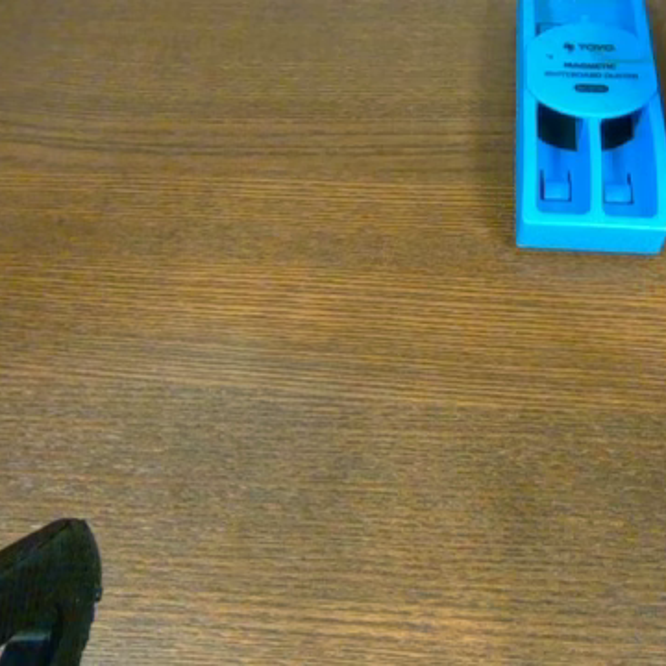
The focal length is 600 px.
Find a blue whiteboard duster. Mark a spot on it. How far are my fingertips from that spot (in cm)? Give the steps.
Where the fingertips would meet: at (393, 547), depth ≈ 9.5 cm
Blue whiteboard duster: at (592, 139), depth ≈ 22.2 cm
Ahead = object depth − fingertip depth = 22.2 − 9.5 = 12.7 cm
Right of the fingertips ≈ 7.3 cm
Down from the fingertips ≈ -10.6 cm
Total distance = √(ahead² + right² + down²) = √(12.7² + 7.3² + (-10.6)²) = 18.1 cm
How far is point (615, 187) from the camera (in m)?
0.224
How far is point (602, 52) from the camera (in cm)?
23.9
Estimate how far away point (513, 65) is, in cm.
27.9
